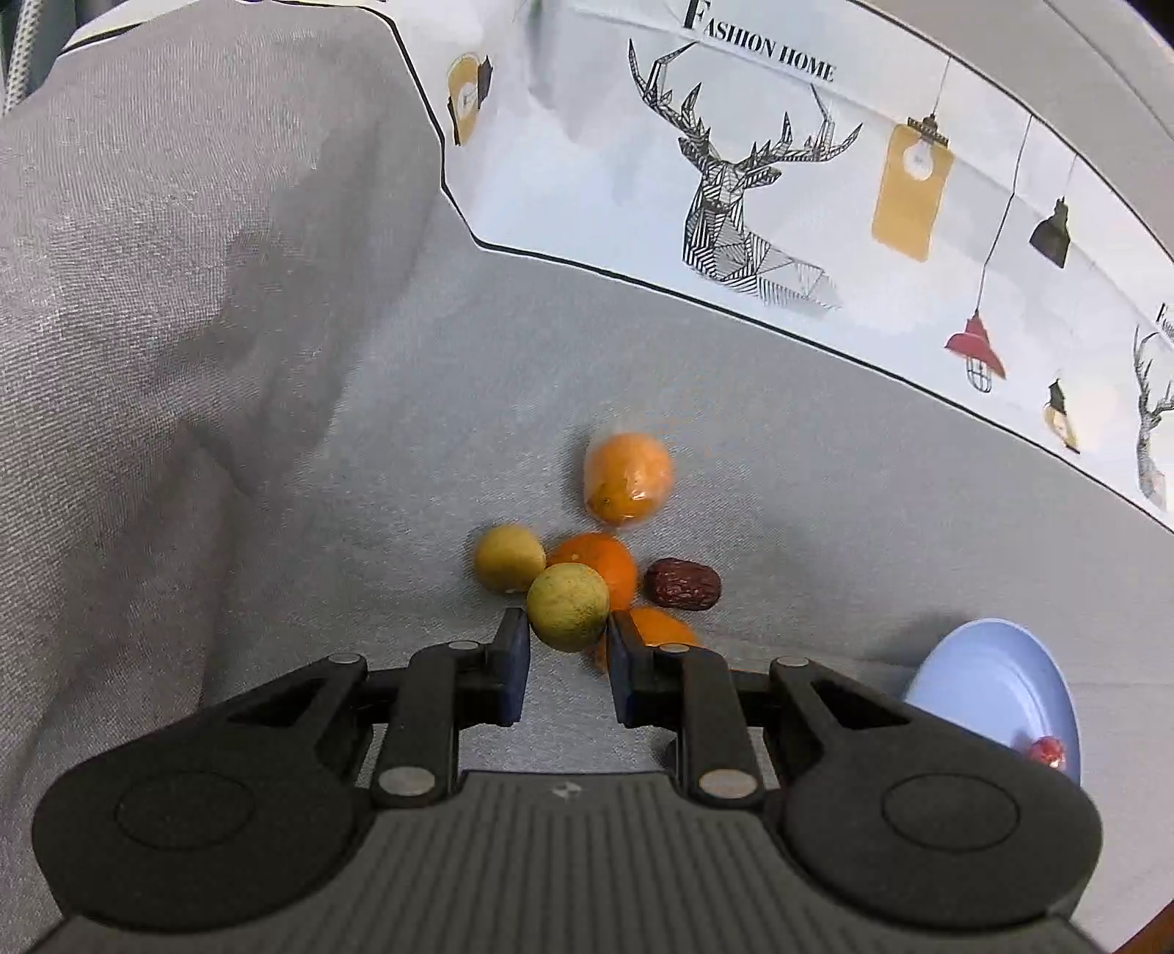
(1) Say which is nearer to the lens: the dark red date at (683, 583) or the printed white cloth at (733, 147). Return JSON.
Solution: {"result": "dark red date"}
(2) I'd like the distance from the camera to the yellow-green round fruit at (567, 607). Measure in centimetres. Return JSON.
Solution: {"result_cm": 14.3}
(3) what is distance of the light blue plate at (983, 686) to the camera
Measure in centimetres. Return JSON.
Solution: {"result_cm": 23.1}
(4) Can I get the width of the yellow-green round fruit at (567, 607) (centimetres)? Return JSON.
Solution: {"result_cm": 2.3}
